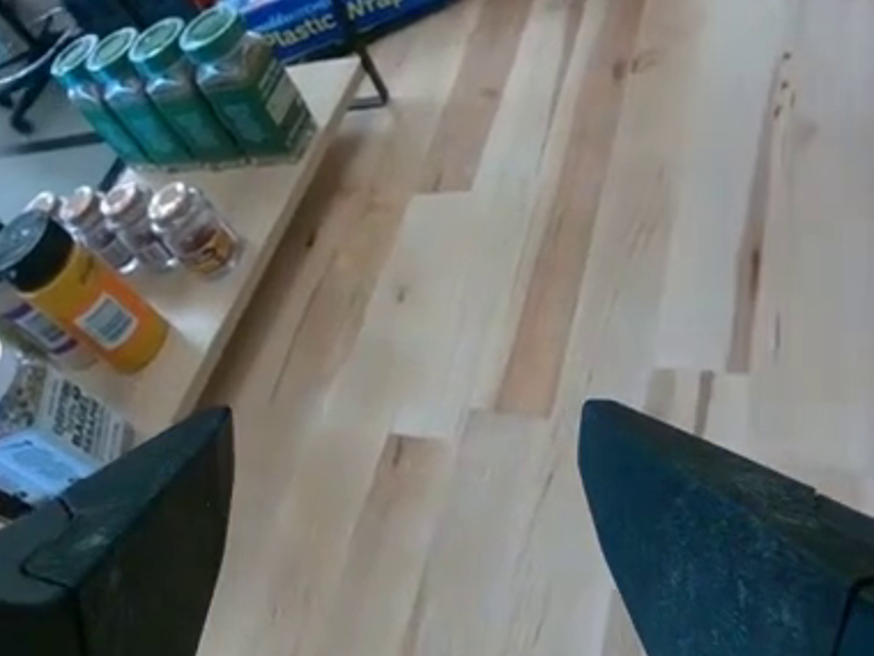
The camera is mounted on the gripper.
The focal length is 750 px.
Does the black cap at (31, 249) need moving right or left to be centred horizontally in the frame?
[A] left
[B] right

B

how far and which way, in camera directions (left/right, up/down, forward/back), is the black cap at (31, 249) from the spice jar at (127, 199)?
[A] left 0.03 m, down 0.04 m and back 0.08 m
[B] right 0.03 m, up 0.04 m and back 0.08 m
[C] right 0.03 m, down 0.04 m and back 0.08 m
[D] left 0.03 m, up 0.04 m and back 0.08 m

A

